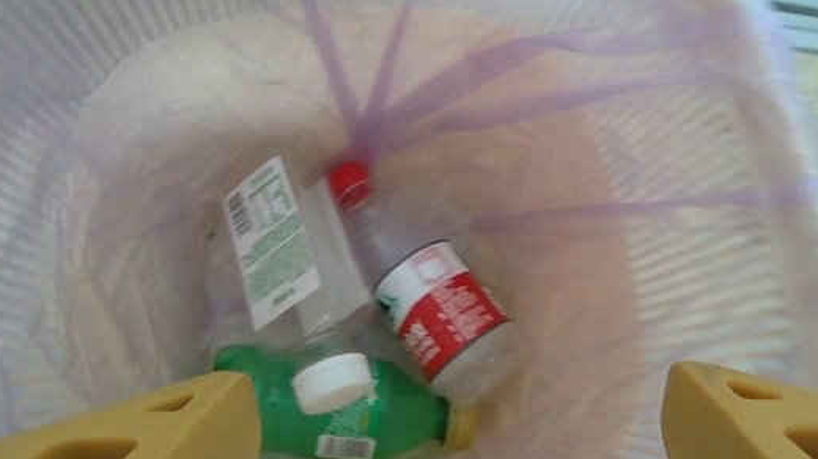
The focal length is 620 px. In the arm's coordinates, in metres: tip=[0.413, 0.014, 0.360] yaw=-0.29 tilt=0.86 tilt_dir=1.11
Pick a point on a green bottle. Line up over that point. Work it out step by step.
Green bottle: pixel (354, 414)
Where the gripper would land: (358, 411)
Offset right in the picture ~ -0.002 m
Offset up in the picture ~ -0.002 m
Picture right, in the arm's axes = (cos(yaw), sin(yaw)) = (cos(-0.29), sin(-0.29)) = (0.958, -0.286)
Picture up, in the arm's axes = (-sin(yaw), cos(yaw)) = (0.286, 0.958)
Move = offset right * picture right + offset up * picture up = -0.002 * (0.958, -0.286) + (-0.002) * (0.286, 0.958) = (-0.002, -0.001) m
Target = tip + move = (0.413, 0.014) + (-0.002, -0.001) = (0.411, 0.013) m
Distance to move = sqrt((-0.002)**2 + (-0.001)**2) = 0.002 m
Lined up to begin with (within 0.02 m)? 0.002 < 0.02, so yes
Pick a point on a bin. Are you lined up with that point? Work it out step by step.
Bin: pixel (112, 2)
Where the gripper would land: (358, 411)
Offset right in the picture ~ -0.107 m
Offset up in the picture ~ 0.138 m
Picture right, in the arm's axes = (cos(yaw), sin(yaw)) = (cos(-0.29), sin(-0.29)) = (0.958, -0.286)
Picture up, in the arm's axes = (-sin(yaw), cos(yaw)) = (0.286, 0.958)
Move = offset right * picture right + offset up * picture up = -0.107 * (0.958, -0.286) + 0.138 * (0.286, 0.958) = (-0.063, 0.163) m
Target = tip + move = (0.413, 0.014) + (-0.063, 0.163) = (0.350, 0.177) m
Distance to move = sqrt((-0.063)**2 + 0.163**2) = 0.175 m
Lined up (within 0.02 m)? 0.175 >= 0.02, so no
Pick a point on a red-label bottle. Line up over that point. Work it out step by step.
Red-label bottle: pixel (438, 312)
Where the gripper would land: (358, 411)
Offset right in the picture ~ 0.043 m
Offset up in the picture ~ 0.056 m
Picture right, in the arm's axes = (cos(yaw), sin(yaw)) = (cos(-0.29), sin(-0.29)) = (0.958, -0.286)
Picture up, in the arm's axes = (-sin(yaw), cos(yaw)) = (0.286, 0.958)
Move = offset right * picture right + offset up * picture up = 0.043 * (0.958, -0.286) + 0.056 * (0.286, 0.958) = (0.057, 0.041) m
Target = tip + move = (0.413, 0.014) + (0.057, 0.041) = (0.470, 0.055) m
Distance to move = sqrt(0.057**2 + 0.041**2) = 0.070 m
Lined up to begin with (within 0.02 m)? 0.070 >= 0.02, so no
